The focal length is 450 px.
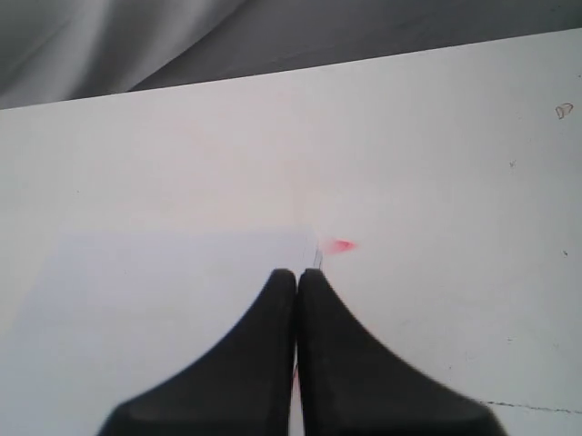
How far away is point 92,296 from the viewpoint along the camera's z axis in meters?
0.47

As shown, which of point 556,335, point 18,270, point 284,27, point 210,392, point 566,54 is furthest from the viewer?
point 284,27

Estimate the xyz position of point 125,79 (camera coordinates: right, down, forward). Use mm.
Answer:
(-395, -290, 1081)

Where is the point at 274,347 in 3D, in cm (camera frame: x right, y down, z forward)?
(-0.3, 2.5, 7.6)

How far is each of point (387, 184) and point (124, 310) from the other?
0.954ft

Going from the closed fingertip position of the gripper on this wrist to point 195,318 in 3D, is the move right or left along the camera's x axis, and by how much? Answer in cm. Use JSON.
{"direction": "left", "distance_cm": 8.9}

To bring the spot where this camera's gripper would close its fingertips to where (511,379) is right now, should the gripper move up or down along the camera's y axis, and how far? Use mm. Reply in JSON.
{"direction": "down", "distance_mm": 87}

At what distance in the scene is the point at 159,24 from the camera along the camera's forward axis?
94.7 centimetres

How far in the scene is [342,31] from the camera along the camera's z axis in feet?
2.87

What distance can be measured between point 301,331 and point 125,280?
1.368 ft

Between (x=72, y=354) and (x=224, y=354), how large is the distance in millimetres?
424

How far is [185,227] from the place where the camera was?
1.634ft

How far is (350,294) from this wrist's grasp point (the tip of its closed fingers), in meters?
0.27

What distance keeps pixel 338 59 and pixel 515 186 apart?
1.965 ft

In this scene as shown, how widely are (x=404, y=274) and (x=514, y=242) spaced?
3.61 inches

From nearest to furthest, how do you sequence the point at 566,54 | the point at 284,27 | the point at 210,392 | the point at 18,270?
1. the point at 210,392
2. the point at 566,54
3. the point at 18,270
4. the point at 284,27

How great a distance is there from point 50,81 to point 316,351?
1.25 metres

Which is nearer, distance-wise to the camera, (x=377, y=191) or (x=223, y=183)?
(x=377, y=191)

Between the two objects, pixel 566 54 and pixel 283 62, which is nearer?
pixel 566 54

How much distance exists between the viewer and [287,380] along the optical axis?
6.7 centimetres

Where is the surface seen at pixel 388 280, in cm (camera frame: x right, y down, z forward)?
(8.4, 6.8, 38.0)

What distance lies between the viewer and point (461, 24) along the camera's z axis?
818 mm

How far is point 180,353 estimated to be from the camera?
1.295ft

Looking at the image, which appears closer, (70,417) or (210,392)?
(210,392)

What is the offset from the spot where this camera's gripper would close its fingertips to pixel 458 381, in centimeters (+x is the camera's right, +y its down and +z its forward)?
(11.5, 9.2, 19.3)

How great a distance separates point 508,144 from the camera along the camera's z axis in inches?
17.23

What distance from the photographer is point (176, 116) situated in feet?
2.18
